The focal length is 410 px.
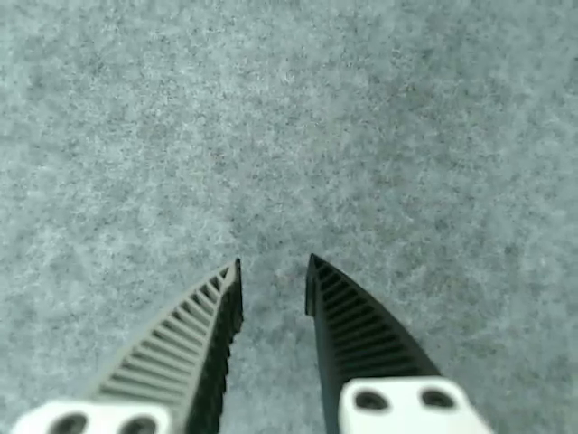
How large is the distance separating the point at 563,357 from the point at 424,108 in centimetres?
10.4

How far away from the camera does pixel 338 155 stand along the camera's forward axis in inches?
5.57

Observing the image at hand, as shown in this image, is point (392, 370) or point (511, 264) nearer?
point (392, 370)

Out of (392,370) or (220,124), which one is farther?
(220,124)

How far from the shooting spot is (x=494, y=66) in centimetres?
15.0

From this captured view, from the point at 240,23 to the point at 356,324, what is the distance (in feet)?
0.353

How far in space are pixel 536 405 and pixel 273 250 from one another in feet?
0.363

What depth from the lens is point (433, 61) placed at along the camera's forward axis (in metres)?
0.148

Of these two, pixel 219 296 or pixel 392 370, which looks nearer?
pixel 392 370

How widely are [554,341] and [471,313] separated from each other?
0.034m

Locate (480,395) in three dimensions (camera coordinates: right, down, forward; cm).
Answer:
(7.0, 6.4, 14.4)

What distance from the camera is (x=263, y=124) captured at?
0.141m

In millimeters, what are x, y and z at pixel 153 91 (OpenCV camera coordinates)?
(-43, -41, 140)

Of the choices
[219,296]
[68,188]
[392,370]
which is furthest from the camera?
[68,188]

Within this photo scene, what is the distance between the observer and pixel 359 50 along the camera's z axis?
0.146 meters

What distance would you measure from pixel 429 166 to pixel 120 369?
0.115 meters

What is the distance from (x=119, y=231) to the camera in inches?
5.25

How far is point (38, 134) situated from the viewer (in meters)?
0.136

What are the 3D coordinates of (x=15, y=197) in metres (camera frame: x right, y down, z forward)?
(-0.085, -0.005, 0.133)

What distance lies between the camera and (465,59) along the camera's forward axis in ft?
0.489

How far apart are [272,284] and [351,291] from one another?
3.4 centimetres

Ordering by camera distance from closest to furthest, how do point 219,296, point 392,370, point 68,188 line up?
point 392,370 < point 219,296 < point 68,188

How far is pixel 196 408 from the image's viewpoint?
0.077 m
